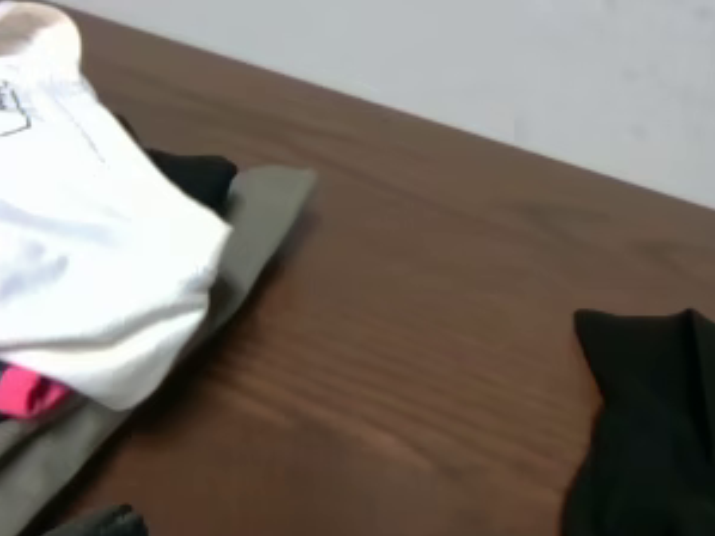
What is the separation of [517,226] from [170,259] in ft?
0.893

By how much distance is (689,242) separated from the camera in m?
0.523

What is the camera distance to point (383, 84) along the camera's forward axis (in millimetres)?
622

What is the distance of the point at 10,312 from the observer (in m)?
0.251

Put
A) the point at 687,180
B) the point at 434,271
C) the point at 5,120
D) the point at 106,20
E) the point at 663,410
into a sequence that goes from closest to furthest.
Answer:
the point at 5,120
the point at 663,410
the point at 434,271
the point at 687,180
the point at 106,20

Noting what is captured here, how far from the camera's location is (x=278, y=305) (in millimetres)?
399

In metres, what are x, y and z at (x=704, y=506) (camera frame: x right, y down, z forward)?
(0.144, 0.100, 0.303)

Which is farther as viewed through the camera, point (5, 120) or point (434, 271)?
point (434, 271)

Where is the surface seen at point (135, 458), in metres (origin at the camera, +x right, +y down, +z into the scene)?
(-0.080, 0.071, 0.310)

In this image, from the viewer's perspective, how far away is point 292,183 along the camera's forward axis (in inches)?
16.89

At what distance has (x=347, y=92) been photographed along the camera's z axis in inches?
25.01

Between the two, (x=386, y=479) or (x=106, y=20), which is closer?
(x=386, y=479)

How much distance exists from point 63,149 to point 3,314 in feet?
0.265

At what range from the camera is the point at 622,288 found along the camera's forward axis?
0.460 meters

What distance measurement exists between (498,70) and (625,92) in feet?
0.320

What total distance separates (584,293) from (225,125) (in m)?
0.269

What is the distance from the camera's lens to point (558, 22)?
549 mm

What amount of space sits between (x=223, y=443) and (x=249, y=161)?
0.240 meters

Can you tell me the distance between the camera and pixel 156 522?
0.946ft

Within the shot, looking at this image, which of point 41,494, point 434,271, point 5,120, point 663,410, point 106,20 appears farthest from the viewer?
point 106,20

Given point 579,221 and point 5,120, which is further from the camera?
point 579,221

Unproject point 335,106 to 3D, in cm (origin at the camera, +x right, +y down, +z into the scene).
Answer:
(-1.3, -12.4, 61.2)

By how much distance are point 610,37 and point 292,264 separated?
0.966 feet
